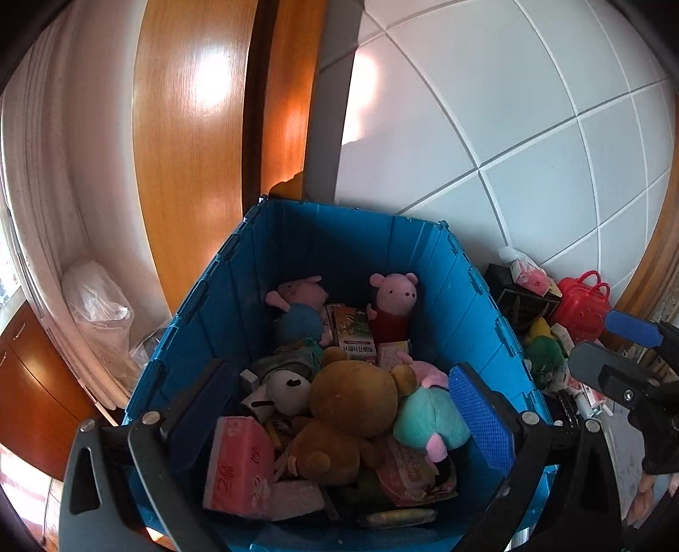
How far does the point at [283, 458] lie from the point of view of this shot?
28.7 cm
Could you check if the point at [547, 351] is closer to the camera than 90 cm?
Yes
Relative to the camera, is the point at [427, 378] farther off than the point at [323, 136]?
No
